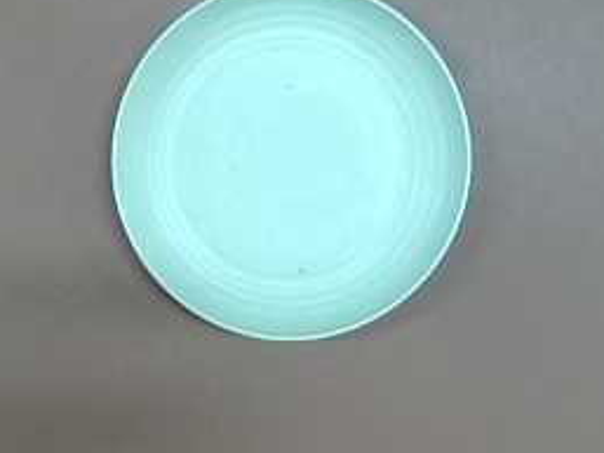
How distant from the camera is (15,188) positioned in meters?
0.59

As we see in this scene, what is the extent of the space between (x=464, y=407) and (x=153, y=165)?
263 millimetres

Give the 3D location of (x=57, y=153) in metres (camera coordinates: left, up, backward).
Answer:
(0.160, 0.047, -0.594)

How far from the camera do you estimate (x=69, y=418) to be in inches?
23.87

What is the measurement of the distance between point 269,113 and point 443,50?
0.12m

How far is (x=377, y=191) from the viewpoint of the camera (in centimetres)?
59.7

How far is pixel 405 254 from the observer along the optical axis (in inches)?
23.33

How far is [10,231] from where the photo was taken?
1.958 feet

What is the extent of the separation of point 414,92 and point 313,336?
6.64 inches

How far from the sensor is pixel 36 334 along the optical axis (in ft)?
1.98

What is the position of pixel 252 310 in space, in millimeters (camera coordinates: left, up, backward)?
(33, -56, -592)

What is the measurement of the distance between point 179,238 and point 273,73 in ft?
0.40

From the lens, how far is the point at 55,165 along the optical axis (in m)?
0.59

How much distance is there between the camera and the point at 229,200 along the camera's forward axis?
59.5 centimetres

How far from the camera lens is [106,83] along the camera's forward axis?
1.943 feet

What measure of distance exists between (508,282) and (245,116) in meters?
0.20

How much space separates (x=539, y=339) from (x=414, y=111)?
173mm

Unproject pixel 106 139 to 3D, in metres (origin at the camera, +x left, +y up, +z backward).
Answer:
(0.127, 0.056, -0.595)
